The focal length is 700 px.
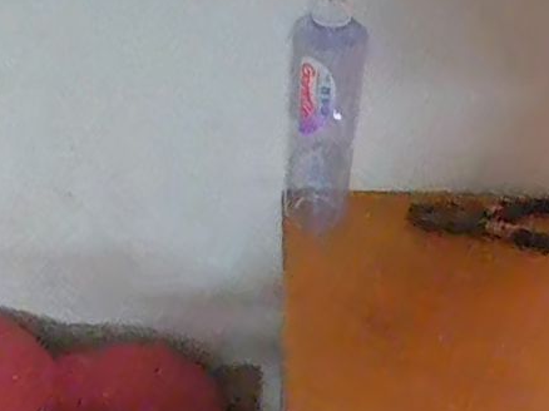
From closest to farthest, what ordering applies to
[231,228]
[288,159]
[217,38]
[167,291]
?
[217,38] < [288,159] < [231,228] < [167,291]

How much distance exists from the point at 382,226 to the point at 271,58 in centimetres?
22.7

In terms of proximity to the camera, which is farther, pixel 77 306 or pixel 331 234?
pixel 77 306

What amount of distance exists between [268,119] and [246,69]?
0.052 m

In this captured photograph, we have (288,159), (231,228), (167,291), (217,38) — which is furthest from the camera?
(167,291)

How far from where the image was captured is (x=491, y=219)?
2.271 feet

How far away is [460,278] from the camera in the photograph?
741mm

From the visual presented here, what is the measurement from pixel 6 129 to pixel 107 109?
99 mm

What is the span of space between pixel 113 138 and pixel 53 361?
0.299 metres

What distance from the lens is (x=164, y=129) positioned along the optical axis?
0.677 meters

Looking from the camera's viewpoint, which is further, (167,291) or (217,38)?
(167,291)

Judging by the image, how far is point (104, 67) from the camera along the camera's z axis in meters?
0.654

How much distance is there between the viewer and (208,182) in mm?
713

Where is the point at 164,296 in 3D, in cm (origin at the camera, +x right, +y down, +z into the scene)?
(-13.0, 10.8, 84.0)

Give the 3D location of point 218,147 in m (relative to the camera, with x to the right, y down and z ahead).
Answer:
(-0.053, -0.056, 0.678)

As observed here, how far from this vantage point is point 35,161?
0.703 meters

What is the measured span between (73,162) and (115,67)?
0.114 m

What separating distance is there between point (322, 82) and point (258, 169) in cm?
15.1

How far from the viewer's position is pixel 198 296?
0.842 m

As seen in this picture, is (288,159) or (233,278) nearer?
(288,159)

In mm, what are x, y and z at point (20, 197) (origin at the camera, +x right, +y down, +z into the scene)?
(-258, -8, 729)

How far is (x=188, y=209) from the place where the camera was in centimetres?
74.4

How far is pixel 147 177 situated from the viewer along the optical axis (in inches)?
28.10
